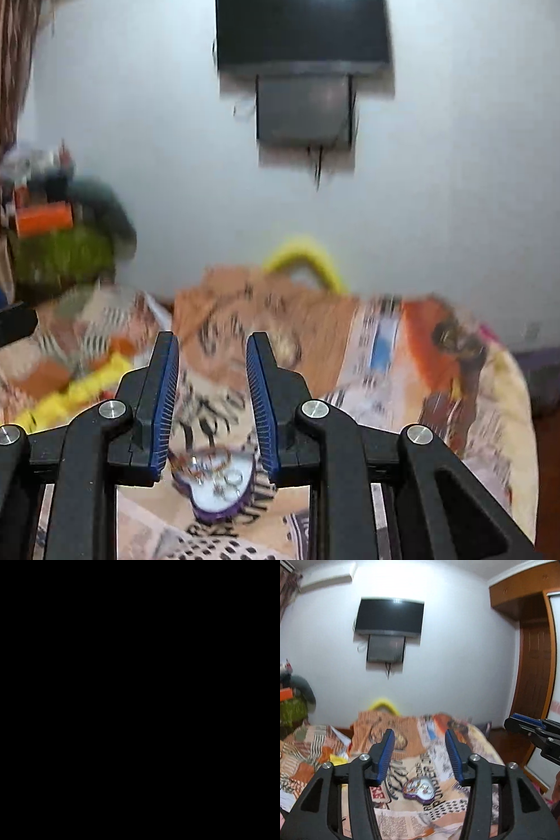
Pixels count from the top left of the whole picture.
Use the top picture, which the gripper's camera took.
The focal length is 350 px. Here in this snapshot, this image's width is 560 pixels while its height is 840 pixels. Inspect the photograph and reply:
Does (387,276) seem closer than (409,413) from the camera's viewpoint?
No

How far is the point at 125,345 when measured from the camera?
96.9 centimetres

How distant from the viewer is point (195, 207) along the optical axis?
160.3 cm

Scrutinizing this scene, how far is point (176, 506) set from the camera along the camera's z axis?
0.333 meters

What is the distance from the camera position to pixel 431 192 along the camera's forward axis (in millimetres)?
1326

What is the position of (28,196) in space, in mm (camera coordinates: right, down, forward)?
(-1189, -395, 1311)

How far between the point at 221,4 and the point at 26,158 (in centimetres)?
133.8

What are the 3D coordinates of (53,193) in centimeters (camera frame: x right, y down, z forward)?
(-103.5, -40.4, 133.1)

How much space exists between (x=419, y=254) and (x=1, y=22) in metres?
2.559

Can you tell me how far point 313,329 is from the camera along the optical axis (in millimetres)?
796

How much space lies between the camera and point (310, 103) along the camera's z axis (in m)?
1.249

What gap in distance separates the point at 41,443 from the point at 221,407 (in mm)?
498

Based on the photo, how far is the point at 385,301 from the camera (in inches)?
35.57

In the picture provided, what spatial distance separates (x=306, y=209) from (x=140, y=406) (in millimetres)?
1454

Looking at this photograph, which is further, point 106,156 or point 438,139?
point 106,156

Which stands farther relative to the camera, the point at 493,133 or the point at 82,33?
the point at 82,33

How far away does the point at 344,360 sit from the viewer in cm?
74.1
